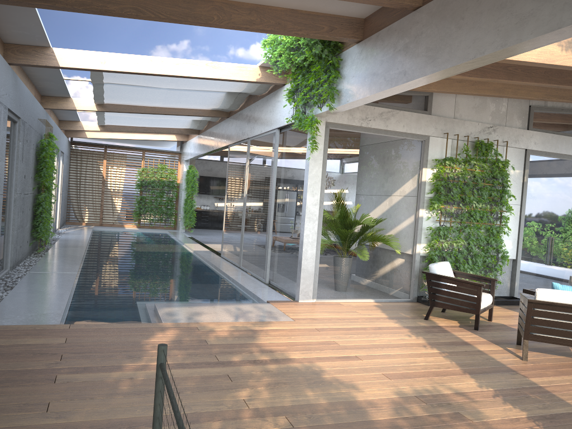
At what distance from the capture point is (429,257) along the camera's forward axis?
7816 mm

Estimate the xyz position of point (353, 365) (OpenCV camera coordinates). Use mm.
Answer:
(621, 1382, 4530)

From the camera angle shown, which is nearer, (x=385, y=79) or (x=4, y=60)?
(x=385, y=79)

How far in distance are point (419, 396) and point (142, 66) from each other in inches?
241

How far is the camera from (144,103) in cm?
1081

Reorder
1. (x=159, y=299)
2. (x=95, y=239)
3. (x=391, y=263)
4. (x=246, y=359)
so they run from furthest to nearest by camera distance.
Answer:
(x=95, y=239), (x=391, y=263), (x=159, y=299), (x=246, y=359)

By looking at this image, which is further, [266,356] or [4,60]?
[4,60]

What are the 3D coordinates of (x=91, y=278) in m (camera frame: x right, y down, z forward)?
(-3.27, 1.08, 8.36)

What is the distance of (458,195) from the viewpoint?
785 cm

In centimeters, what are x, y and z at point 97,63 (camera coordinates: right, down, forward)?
(-279, -222, 732)

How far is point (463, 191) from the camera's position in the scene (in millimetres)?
7971

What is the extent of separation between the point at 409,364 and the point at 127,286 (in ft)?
16.1

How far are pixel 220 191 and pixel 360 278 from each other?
14.9 meters

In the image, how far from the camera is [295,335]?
5383 millimetres

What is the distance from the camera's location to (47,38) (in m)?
6.68

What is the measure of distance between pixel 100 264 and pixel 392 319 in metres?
6.16

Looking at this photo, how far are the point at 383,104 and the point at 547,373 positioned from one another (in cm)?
442

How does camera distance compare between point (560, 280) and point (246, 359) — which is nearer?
point (246, 359)

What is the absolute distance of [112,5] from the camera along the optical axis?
16.1 feet

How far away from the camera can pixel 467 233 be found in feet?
26.4

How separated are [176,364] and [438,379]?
227 centimetres

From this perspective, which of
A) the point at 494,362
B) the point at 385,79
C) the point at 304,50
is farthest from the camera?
the point at 304,50

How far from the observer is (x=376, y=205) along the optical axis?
7630mm
